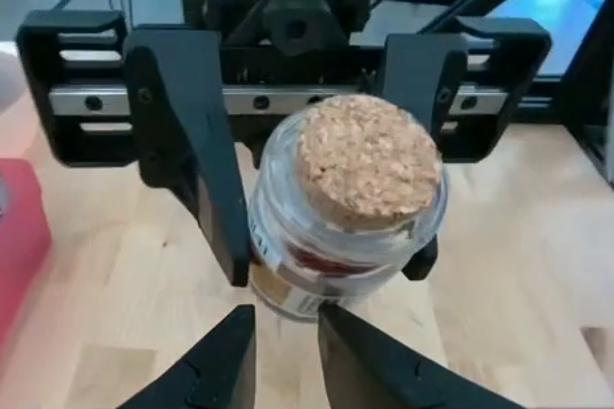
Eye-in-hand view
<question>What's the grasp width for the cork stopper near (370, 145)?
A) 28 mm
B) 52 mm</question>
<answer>A</answer>
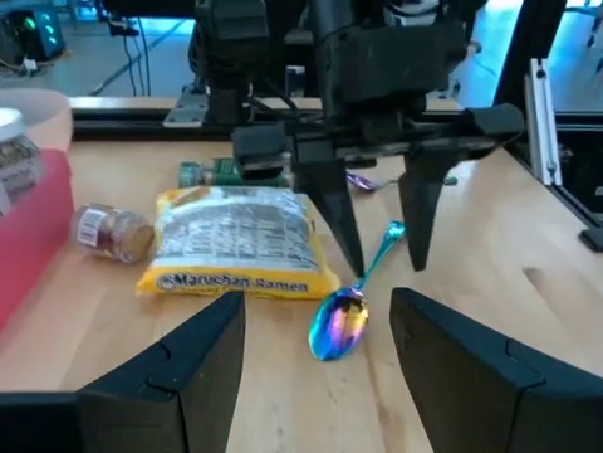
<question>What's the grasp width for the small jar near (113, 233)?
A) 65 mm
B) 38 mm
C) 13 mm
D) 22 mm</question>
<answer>B</answer>
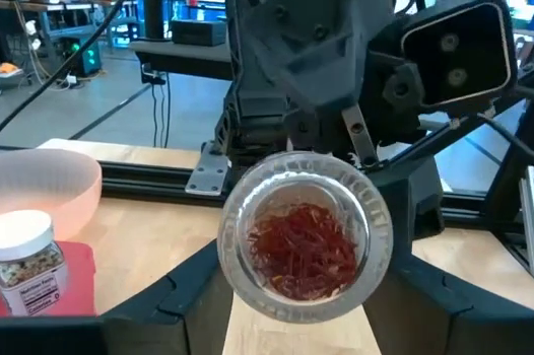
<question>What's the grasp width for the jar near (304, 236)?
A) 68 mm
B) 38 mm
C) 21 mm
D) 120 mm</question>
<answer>B</answer>
